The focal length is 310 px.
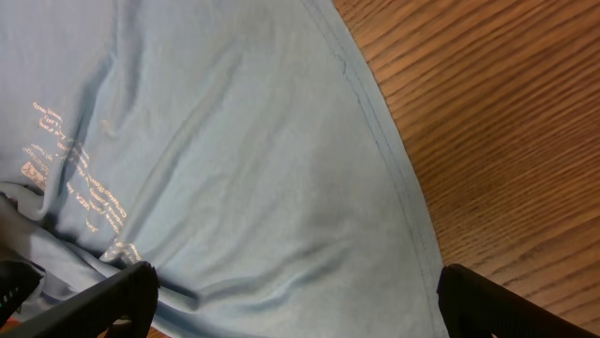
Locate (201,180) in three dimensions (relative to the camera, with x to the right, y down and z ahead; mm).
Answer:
(-78, 11, 246)

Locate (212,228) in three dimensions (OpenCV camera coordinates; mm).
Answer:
(-70, 50, 250)

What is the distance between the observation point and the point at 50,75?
0.27 metres

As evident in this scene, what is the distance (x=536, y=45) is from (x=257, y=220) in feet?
0.70

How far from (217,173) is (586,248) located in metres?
0.25

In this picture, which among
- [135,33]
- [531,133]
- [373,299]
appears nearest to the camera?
[531,133]

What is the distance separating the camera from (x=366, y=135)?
20.6cm

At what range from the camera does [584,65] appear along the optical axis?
0.552ft

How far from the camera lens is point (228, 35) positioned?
0.731 ft

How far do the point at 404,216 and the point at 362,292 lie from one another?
0.07 meters

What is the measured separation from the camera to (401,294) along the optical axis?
0.704ft

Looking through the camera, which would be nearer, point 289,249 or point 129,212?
point 289,249

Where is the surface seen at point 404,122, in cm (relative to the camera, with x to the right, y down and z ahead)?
(7.0, -2.9, 19.8)

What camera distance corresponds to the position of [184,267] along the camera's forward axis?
10.36 inches

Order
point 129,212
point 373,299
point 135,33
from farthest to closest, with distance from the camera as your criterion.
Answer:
1. point 129,212
2. point 135,33
3. point 373,299

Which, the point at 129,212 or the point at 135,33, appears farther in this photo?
the point at 129,212

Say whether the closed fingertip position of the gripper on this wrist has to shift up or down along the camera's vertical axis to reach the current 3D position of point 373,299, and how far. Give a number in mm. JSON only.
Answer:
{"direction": "down", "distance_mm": 61}

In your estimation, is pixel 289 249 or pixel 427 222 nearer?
pixel 427 222

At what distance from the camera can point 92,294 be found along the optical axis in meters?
0.07

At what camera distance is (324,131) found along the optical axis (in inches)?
8.41

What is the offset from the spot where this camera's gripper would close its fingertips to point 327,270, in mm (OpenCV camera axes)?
(23, 42, 133)

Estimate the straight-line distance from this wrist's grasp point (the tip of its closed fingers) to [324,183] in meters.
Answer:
0.13

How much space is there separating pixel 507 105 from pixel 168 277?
29.0 centimetres

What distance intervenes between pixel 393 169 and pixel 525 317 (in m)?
0.15

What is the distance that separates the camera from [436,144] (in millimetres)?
195

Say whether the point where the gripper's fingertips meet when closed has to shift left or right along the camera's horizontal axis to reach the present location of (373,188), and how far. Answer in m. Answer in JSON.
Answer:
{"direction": "right", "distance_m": 0.053}

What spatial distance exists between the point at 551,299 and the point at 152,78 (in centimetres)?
32.2
